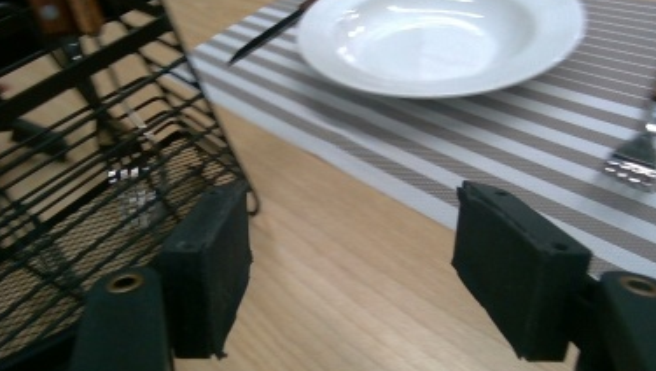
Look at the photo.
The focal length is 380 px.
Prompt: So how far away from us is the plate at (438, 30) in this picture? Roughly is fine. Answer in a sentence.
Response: The camera is separated from the plate at (438, 30) by 33 cm.

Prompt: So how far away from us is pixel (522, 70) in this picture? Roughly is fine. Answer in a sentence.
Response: The camera is separated from pixel (522, 70) by 24 cm.

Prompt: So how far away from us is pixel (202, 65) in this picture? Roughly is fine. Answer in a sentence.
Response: The camera is separated from pixel (202, 65) by 37 cm.

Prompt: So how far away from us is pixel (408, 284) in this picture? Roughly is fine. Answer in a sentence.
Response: The camera is separated from pixel (408, 284) by 19 cm.

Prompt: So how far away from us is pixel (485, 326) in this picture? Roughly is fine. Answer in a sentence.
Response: The camera is separated from pixel (485, 326) by 17 cm.

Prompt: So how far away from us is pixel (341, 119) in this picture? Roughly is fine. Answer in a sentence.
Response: The camera is separated from pixel (341, 119) by 28 cm.

